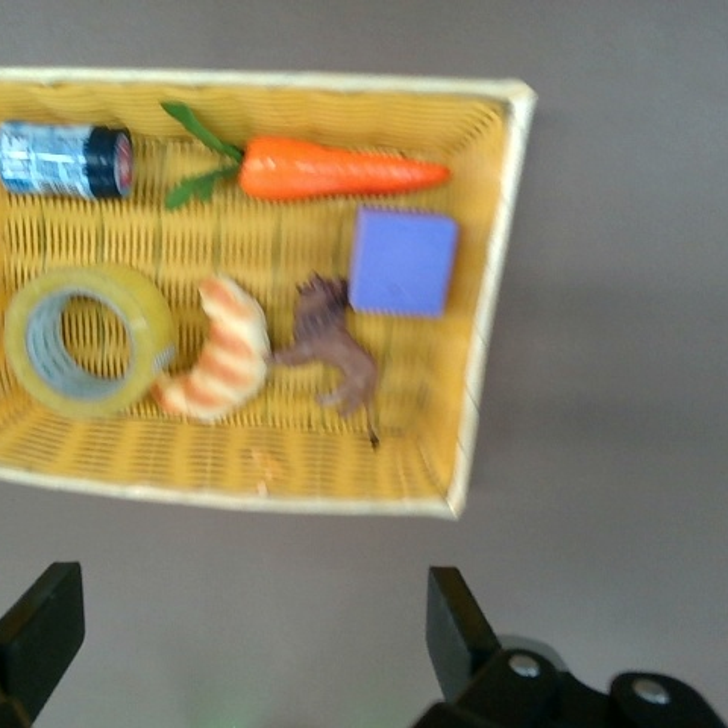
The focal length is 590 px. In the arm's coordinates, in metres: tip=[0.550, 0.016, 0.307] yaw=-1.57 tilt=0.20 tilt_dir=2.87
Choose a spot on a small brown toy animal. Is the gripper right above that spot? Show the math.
Small brown toy animal: at (320, 334)
Spot straight below the gripper: (301, 333)
Offset right in the picture ~ 0.014 m
Offset up in the picture ~ -0.001 m
Picture right, in the arm's axes = (cos(yaw), sin(yaw)) = (cos(-1.57), sin(-1.57)) = (0.001, -1.000)
Picture up, in the arm's axes = (-sin(yaw), cos(yaw)) = (1.000, 0.001)
Move = offset right * picture right + offset up * picture up = 0.014 * (0.001, -1.000) + (-0.001) * (1.000, 0.001) = (-0.001, -0.014) m
Target = tip + move = (0.550, 0.016) + (-0.001, -0.014) = (0.549, 0.002) m
Length of the move = sqrt((-0.001)**2 + (-0.014)**2) = 0.014 m
Lined up (within 0.02 m)? 0.014 < 0.02, so yes
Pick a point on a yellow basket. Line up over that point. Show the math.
Yellow basket: at (284, 454)
Spot straight below the gripper: (301, 333)
Offset right in the picture ~ -0.015 m
Offset up in the picture ~ -0.101 m
Picture right, in the arm's axes = (cos(yaw), sin(yaw)) = (cos(-1.57), sin(-1.57)) = (0.001, -1.000)
Picture up, in the arm's axes = (-sin(yaw), cos(yaw)) = (1.000, 0.001)
Move = offset right * picture right + offset up * picture up = -0.015 * (0.001, -1.000) + (-0.101) * (1.000, 0.001) = (-0.101, 0.015) m
Target = tip + move = (0.550, 0.016) + (-0.101, 0.015) = (0.449, 0.031) m
Length of the move = sqrt((-0.101)**2 + 0.015**2) = 0.102 m
Lined up before the move (within 0.02 m)? 0.102 >= 0.02, so no
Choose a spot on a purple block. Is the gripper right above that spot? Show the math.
Purple block: at (405, 251)
Spot straight below the gripper: (301, 333)
Offset right in the picture ~ 0.068 m
Offset up in the picture ~ 0.062 m
Picture right, in the arm's axes = (cos(yaw), sin(yaw)) = (cos(-1.57), sin(-1.57)) = (0.001, -1.000)
Picture up, in the arm's axes = (-sin(yaw), cos(yaw)) = (1.000, 0.001)
Move = offset right * picture right + offset up * picture up = 0.068 * (0.001, -1.000) + 0.062 * (1.000, 0.001) = (0.062, -0.068) m
Target = tip + move = (0.550, 0.016) + (0.062, -0.068) = (0.612, -0.052) m
Length of the move = sqrt(0.062**2 + (-0.068)**2) = 0.092 m
Lined up (within 0.02 m)? 0.092 >= 0.02, so no
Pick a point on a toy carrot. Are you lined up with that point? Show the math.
Toy carrot: at (276, 167)
Spot straight below the gripper: (301, 333)
Offset right in the picture ~ -0.016 m
Offset up in the picture ~ 0.115 m
Picture right, in the arm's axes = (cos(yaw), sin(yaw)) = (cos(-1.57), sin(-1.57)) = (0.001, -1.000)
Picture up, in the arm's axes = (-sin(yaw), cos(yaw)) = (1.000, 0.001)
Move = offset right * picture right + offset up * picture up = -0.016 * (0.001, -1.000) + 0.115 * (1.000, 0.001) = (0.115, 0.016) m
Target = tip + move = (0.550, 0.016) + (0.115, 0.016) = (0.665, 0.032) m
Length of the move = sqrt(0.115**2 + 0.016**2) = 0.116 m
Lined up (within 0.02 m)? 0.116 >= 0.02, so no
